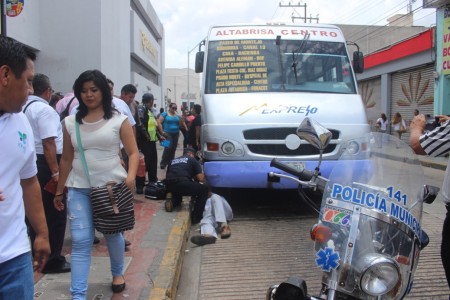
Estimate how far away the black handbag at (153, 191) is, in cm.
693.2
